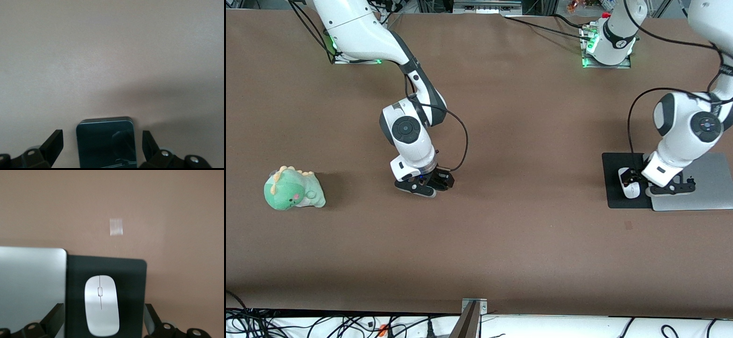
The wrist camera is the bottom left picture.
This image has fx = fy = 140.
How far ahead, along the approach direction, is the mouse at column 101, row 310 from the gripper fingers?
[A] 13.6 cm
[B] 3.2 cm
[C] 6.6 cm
C
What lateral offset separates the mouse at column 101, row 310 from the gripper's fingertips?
1.0 cm to the left
